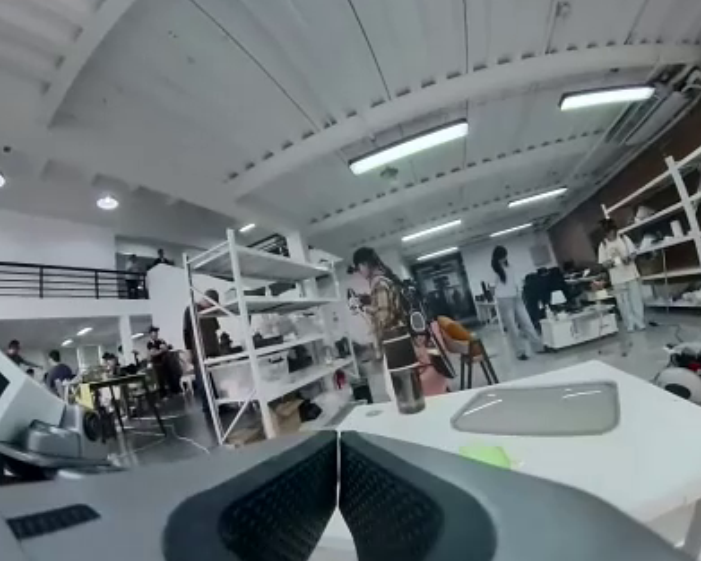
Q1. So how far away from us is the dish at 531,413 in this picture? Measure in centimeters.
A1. 50.6 centimeters

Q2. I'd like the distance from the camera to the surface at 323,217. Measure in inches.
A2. 180.9 inches

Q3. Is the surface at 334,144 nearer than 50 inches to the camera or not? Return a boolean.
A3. false

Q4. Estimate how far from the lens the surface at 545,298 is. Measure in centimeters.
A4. 457.5 centimeters

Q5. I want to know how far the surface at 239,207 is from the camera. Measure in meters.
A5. 3.168 meters

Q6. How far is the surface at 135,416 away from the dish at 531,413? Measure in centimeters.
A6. 525.8 centimeters

